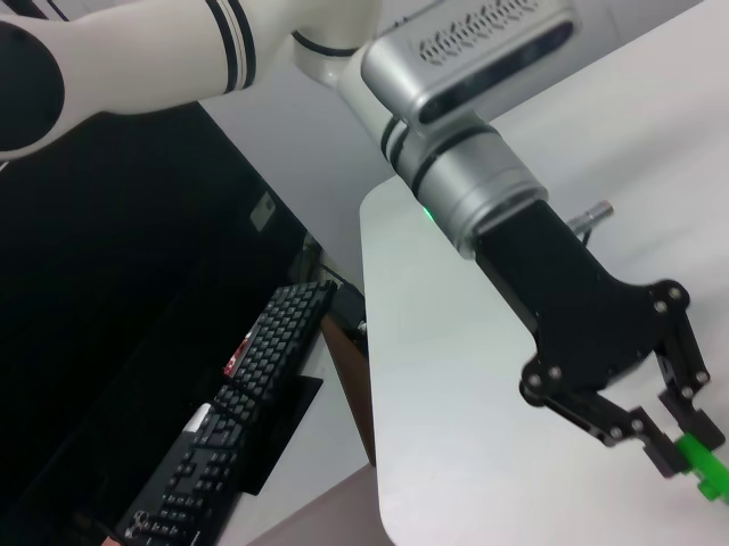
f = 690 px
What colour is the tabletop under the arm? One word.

White

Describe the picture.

A white robot arm with a black gripper holds a green object over a white table, with a black keyboard and a large dark screen off to the left.

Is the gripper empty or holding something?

The gripper is holding something.

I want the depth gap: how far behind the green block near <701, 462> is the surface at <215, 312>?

Roughly 53.0 cm

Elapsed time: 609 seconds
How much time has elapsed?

609 seconds have elapsed.

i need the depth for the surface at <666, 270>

Roughly 44.9 cm

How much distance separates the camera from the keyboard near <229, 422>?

Roughly 89.4 cm

